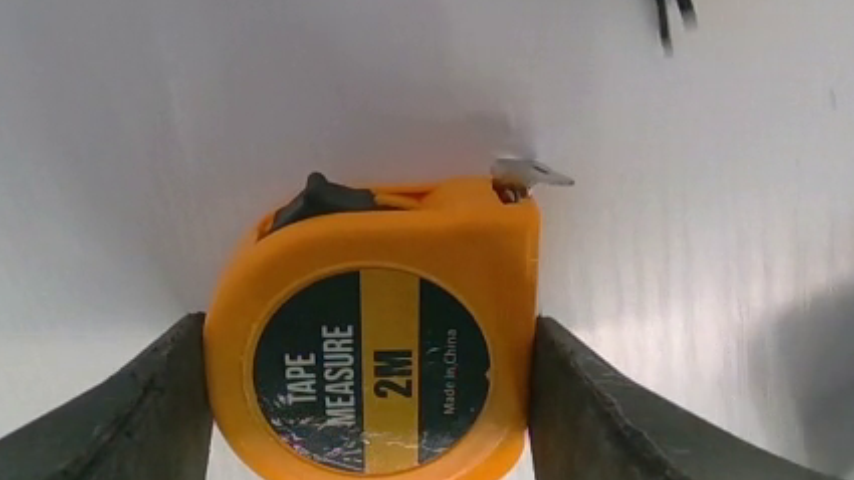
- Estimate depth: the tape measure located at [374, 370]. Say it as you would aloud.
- thirteen centimetres
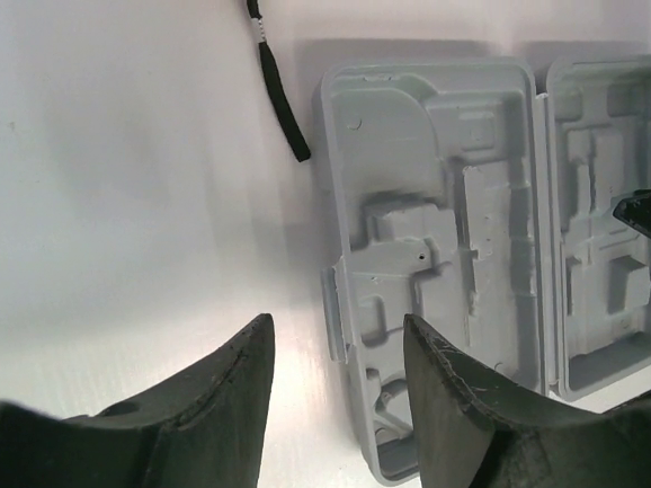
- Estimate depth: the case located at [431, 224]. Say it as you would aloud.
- twenty-three centimetres
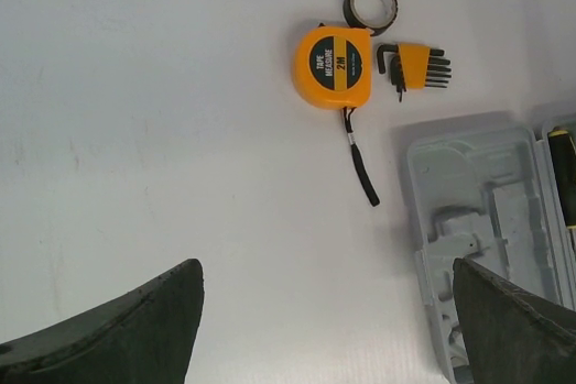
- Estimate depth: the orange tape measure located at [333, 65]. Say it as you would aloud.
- thirty-two centimetres
